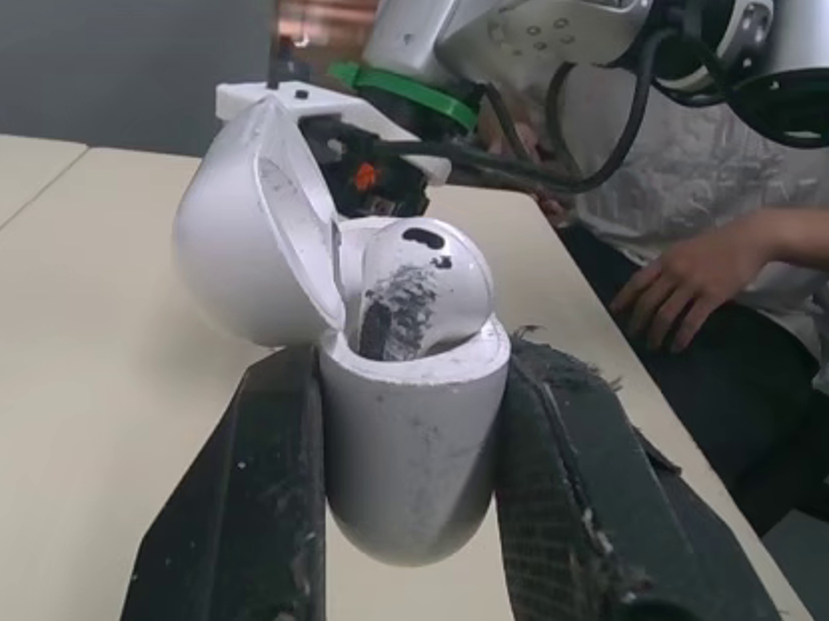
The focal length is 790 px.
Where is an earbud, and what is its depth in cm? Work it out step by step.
Pixel: (428, 278)
Endpoints: (363, 286), (493, 297)
Size in the image = √((493 - 363)² + (297 - 286)²) = 130 px
Real size ≈ 1.4 cm
Depth = focal length · real size / size in the image = 790 · 1.4 / 130 = 8.5 cm
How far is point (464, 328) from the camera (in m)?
0.082
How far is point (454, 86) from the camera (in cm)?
36.3
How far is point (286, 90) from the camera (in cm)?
36.8
